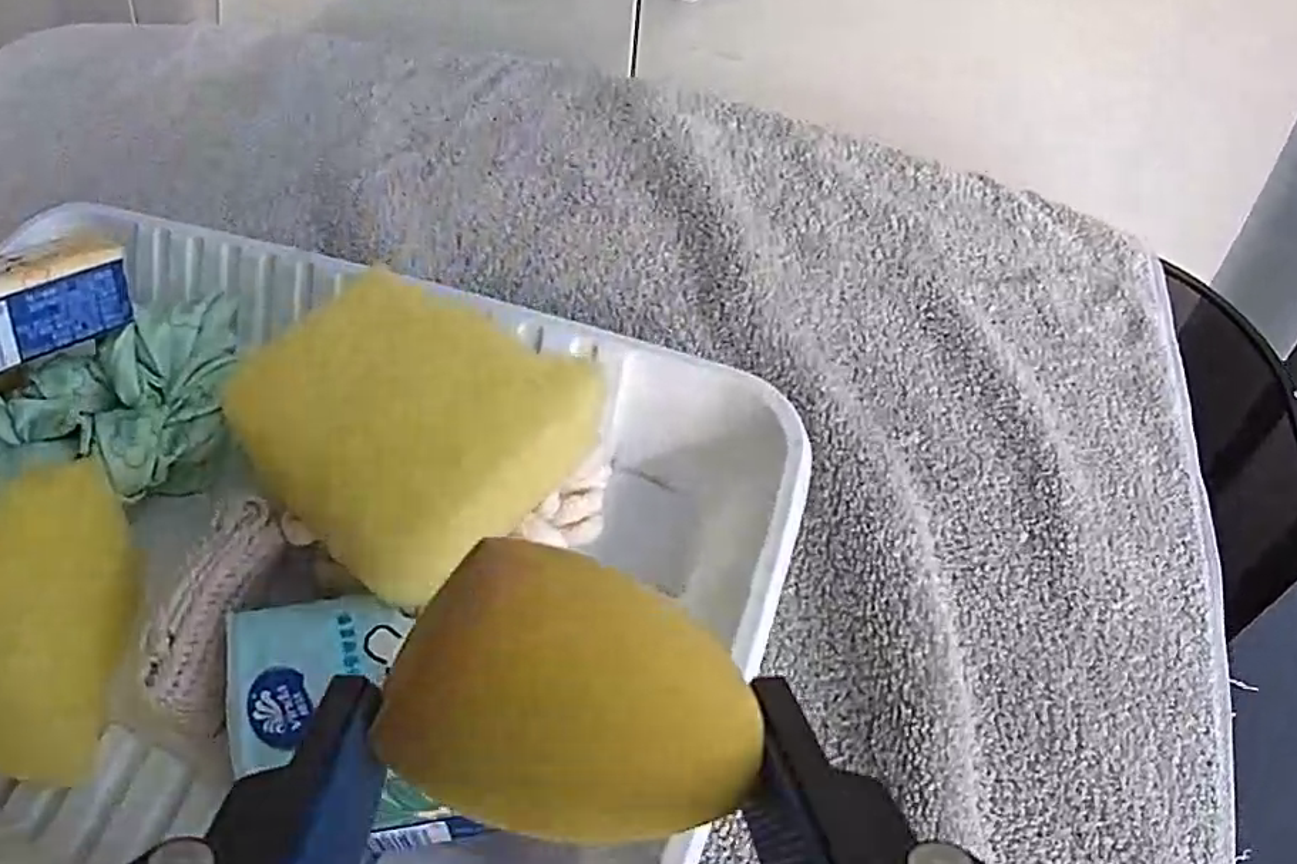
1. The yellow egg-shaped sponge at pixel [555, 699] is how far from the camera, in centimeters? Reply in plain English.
The distance between the lens and the yellow egg-shaped sponge at pixel [555, 699] is 9.7 cm.
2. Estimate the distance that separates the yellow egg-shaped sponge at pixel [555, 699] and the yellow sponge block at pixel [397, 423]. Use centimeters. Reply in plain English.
The yellow egg-shaped sponge at pixel [555, 699] and the yellow sponge block at pixel [397, 423] are 9.2 cm apart.
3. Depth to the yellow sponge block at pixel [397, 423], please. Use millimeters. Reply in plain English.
The z-distance from the camera to the yellow sponge block at pixel [397, 423] is 176 mm.
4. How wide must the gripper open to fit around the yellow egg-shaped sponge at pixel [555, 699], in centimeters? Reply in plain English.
The width of the yellow egg-shaped sponge at pixel [555, 699] is 4.6 cm.
